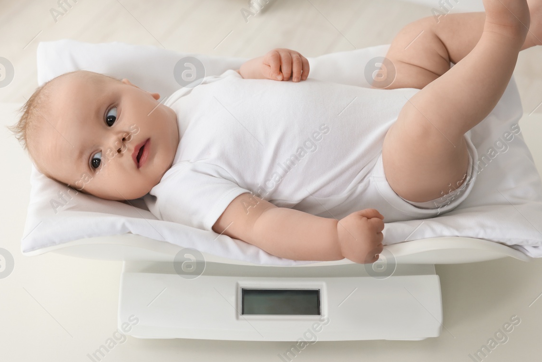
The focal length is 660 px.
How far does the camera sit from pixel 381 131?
3.29ft

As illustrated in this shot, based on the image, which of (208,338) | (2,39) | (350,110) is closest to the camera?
(208,338)

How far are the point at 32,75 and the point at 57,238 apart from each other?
129cm

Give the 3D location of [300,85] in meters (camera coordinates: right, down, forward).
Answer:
(0.05, -0.15, 1.05)

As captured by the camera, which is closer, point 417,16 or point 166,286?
point 166,286

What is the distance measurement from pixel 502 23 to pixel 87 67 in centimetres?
67

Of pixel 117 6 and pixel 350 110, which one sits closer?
pixel 350 110

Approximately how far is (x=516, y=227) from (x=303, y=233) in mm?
265

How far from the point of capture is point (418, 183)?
928mm

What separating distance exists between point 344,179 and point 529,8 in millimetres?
383

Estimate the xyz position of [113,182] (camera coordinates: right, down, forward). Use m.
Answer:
(-0.23, 0.00, 0.99)

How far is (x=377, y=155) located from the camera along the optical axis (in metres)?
1.01

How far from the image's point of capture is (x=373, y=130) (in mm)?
1012

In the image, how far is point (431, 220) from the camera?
34.2 inches

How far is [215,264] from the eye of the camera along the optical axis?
2.85 feet

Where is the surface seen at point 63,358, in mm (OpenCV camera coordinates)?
(-259, 222, 839)

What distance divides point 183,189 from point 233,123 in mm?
133

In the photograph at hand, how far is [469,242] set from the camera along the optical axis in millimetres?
788

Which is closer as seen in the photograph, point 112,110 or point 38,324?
point 38,324

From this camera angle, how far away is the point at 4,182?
3.43 ft

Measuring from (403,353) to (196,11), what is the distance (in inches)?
63.4

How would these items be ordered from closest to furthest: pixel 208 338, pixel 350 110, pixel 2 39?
pixel 208 338 < pixel 350 110 < pixel 2 39

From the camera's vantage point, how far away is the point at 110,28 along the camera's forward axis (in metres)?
2.11
